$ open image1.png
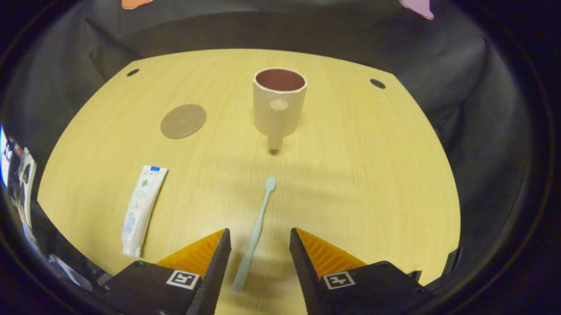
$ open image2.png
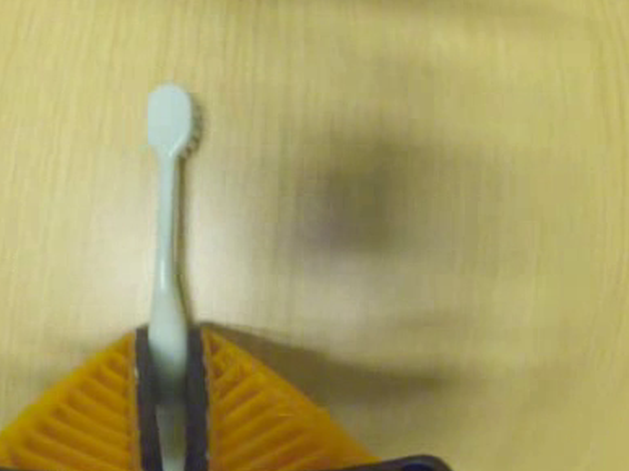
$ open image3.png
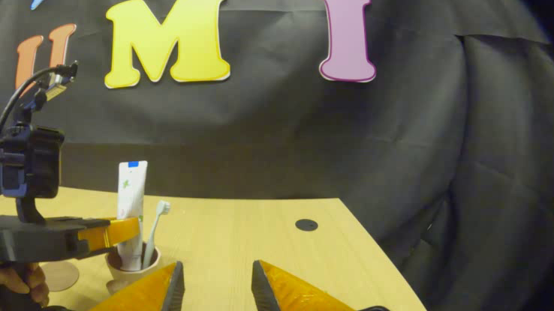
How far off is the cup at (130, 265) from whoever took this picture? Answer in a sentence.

In this image, the depth of the cup at (130, 265) is roughly 9.5 inches.

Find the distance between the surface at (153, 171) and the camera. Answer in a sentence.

The distance between the lens and the surface at (153, 171) is 24.0 inches.

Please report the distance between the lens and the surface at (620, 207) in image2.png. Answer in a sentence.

As far as I can tell, the surface at (620, 207) in image2.png is 6.6 inches from the camera.

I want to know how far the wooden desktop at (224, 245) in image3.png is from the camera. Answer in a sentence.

Seen from the camera, the wooden desktop at (224, 245) in image3.png lies at a depth of 16.7 inches.

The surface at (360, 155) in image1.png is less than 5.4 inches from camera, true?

no

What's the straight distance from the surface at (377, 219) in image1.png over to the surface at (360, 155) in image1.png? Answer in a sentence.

The 3D distance between the surface at (377, 219) in image1.png and the surface at (360, 155) in image1.png comes to 5.0 inches.

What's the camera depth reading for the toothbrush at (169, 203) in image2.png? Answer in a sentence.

In camera coordinates, the toothbrush at (169, 203) in image2.png has a depth of 5.6 inches.

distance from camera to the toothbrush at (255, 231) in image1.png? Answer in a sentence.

The toothbrush at (255, 231) in image1.png has a depth from the camera of 7.6 inches.

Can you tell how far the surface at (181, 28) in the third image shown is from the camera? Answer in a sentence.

The surface at (181, 28) in the third image shown appears at a camera distance of 20.6 inches.

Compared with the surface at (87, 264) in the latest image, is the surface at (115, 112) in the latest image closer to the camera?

no

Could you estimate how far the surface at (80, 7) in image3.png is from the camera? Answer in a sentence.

The distance from the camera to the surface at (80, 7) in image3.png is 18.1 inches.

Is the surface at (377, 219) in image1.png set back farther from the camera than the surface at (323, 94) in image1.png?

no

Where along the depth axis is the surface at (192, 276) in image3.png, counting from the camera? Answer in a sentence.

The surface at (192, 276) in image3.png lies at roughly 12.7 inches from the camera.

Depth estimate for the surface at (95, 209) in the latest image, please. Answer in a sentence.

The camera is separated from the surface at (95, 209) in the latest image by 18.6 inches.

